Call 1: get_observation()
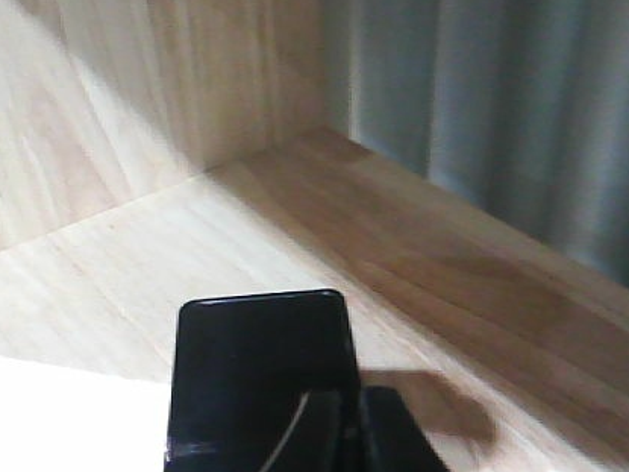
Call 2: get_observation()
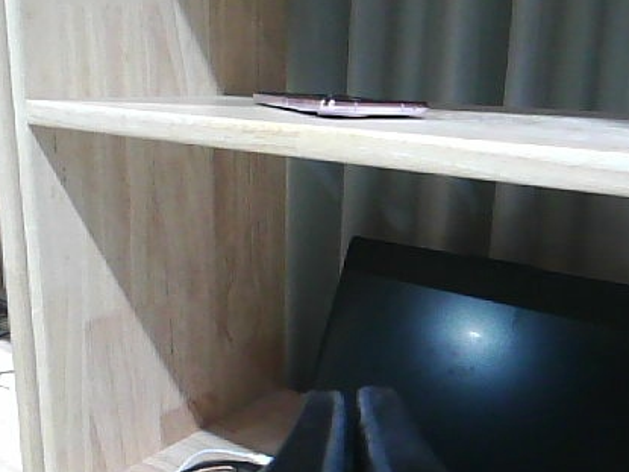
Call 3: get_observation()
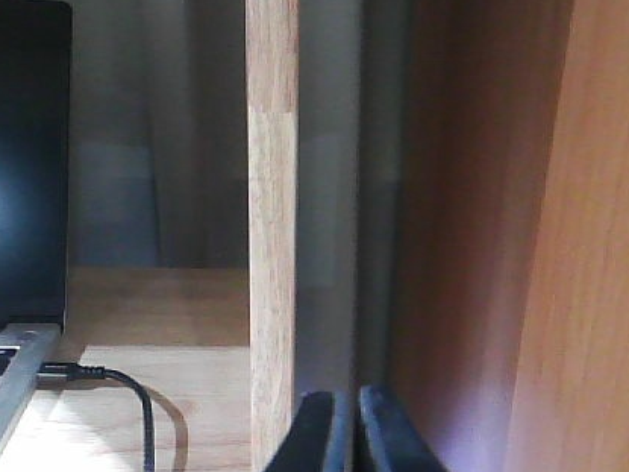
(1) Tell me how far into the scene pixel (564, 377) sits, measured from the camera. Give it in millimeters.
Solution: Approx. 328 mm.
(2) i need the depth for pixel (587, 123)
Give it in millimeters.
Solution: Approx. 317 mm.
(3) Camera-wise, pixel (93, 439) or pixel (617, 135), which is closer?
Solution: Pixel (617, 135).
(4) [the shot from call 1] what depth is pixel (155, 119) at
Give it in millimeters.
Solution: Approx. 414 mm.
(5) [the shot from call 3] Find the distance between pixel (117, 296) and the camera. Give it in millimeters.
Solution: Approx. 570 mm.
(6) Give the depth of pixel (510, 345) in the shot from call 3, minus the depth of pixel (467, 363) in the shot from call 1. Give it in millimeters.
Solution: 71 mm.
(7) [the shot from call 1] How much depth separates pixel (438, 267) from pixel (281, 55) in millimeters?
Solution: Approx. 83 mm.
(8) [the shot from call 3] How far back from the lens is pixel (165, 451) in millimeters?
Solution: Approx. 401 mm.
